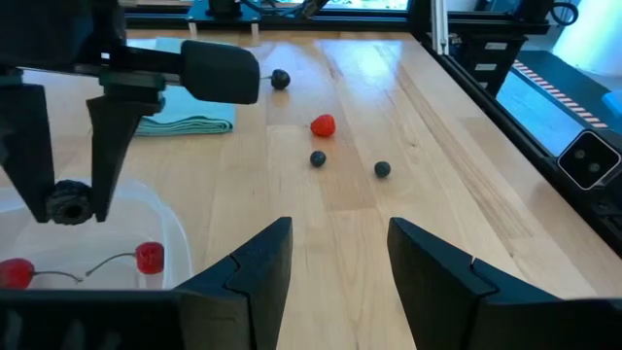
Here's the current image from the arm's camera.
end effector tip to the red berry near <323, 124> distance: 239 millimeters
